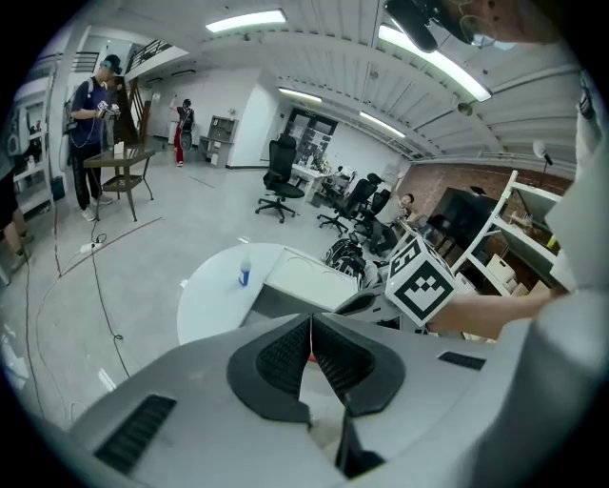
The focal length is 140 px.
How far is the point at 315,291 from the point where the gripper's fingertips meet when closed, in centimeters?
22.4

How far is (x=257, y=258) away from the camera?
0.426 m

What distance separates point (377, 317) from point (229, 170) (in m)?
3.989

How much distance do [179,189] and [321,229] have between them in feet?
7.484

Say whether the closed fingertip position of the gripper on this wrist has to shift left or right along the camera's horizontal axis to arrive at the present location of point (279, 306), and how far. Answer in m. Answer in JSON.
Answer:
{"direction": "left", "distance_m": 0.071}

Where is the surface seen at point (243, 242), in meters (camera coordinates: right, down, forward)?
(-0.642, -0.017, 1.370)

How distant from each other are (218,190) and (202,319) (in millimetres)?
2410

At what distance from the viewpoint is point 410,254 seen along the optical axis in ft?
0.485

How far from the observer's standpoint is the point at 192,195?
5.329ft

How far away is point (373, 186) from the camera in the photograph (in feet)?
6.298

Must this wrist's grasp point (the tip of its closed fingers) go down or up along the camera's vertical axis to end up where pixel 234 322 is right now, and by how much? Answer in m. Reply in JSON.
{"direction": "down", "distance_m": 0.108}

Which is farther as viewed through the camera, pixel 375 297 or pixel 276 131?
pixel 276 131

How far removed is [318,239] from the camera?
2014mm

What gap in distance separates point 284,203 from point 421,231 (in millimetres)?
2477

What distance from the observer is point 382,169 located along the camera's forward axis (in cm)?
386.0

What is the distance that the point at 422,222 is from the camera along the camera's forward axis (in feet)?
7.067

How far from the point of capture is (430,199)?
257.0 centimetres

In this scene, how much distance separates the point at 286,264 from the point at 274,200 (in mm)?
2336

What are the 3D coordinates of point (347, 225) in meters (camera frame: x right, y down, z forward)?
(0.867, -0.402, 2.982)

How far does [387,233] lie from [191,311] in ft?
8.970

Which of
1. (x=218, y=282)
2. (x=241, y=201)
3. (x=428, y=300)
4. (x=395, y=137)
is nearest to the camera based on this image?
(x=428, y=300)

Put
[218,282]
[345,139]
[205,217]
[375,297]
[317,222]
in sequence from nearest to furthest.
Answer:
[375,297], [218,282], [205,217], [317,222], [345,139]

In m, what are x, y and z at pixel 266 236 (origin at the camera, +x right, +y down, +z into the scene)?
(-0.459, -0.085, 1.603)

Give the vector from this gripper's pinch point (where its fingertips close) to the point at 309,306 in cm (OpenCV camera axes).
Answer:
(-0.2, 8.3, 19.1)

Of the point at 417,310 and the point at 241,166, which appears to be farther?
the point at 241,166

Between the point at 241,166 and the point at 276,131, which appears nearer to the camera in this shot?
the point at 241,166

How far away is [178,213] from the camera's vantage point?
1257mm
